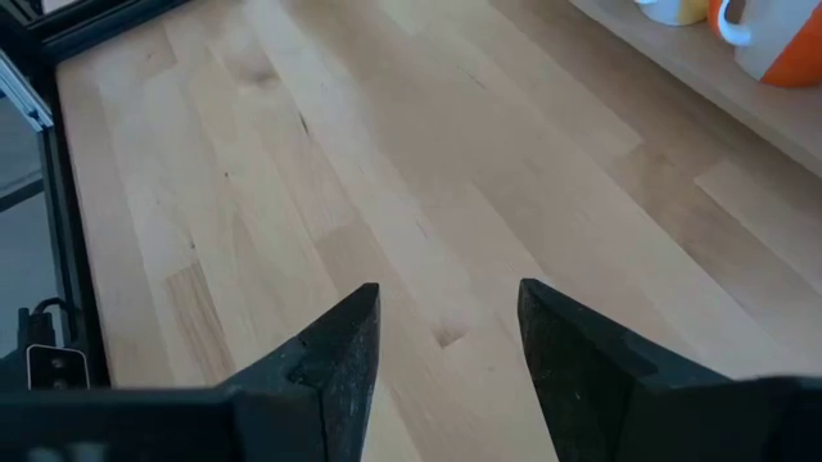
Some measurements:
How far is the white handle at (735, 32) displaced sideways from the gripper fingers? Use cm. 20.9 to the right
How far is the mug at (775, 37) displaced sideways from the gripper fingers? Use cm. 22.6 to the right
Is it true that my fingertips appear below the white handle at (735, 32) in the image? yes
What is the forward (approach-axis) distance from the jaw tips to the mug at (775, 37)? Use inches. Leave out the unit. 7.9
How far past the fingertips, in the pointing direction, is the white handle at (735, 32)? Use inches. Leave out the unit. 8.5
